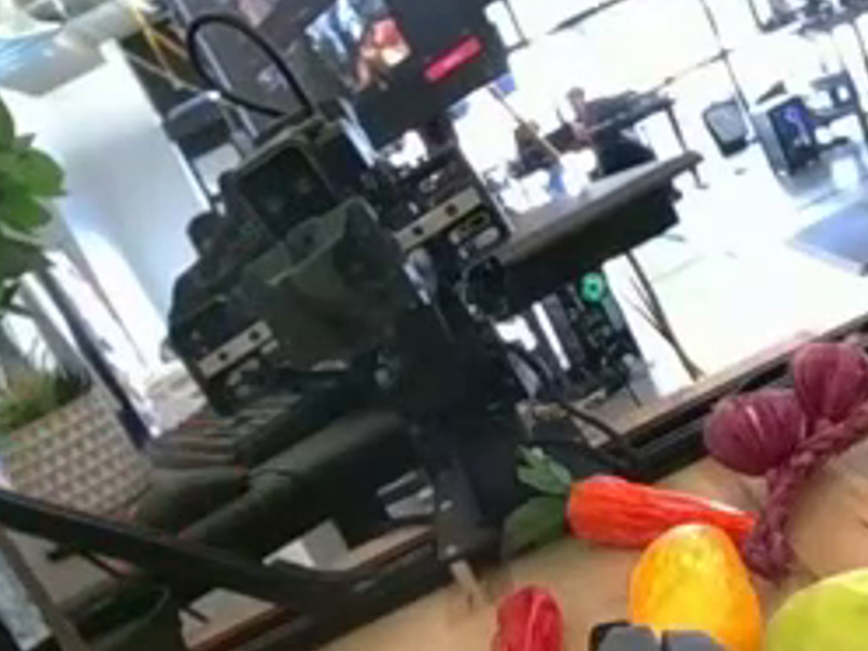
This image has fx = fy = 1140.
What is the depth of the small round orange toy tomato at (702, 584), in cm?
53.4
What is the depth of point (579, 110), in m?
4.951
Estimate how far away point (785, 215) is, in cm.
524.4
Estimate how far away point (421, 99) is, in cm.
118.0
